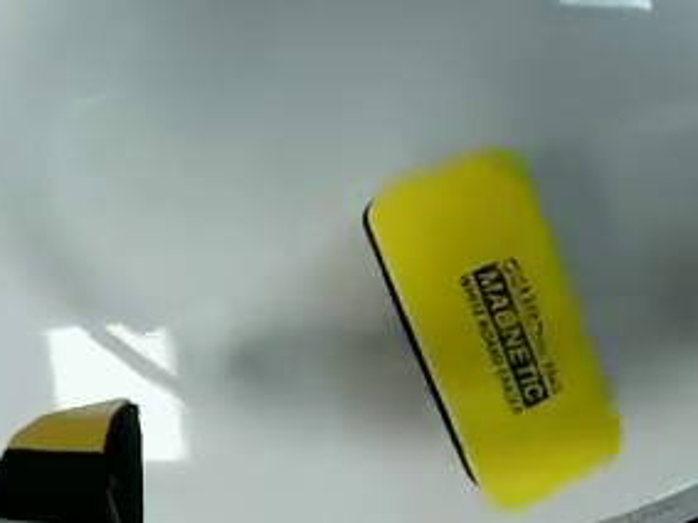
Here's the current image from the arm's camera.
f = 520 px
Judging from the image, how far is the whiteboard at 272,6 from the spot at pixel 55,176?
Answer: 102 mm
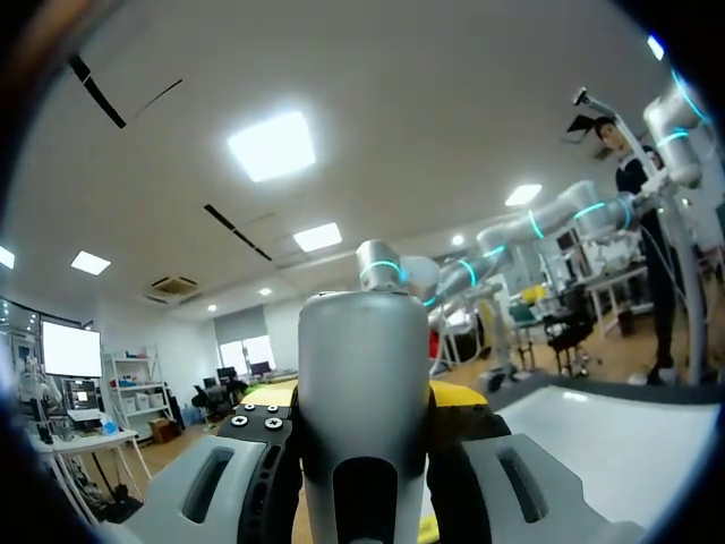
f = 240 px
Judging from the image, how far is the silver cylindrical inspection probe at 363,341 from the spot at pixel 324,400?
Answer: 25 mm
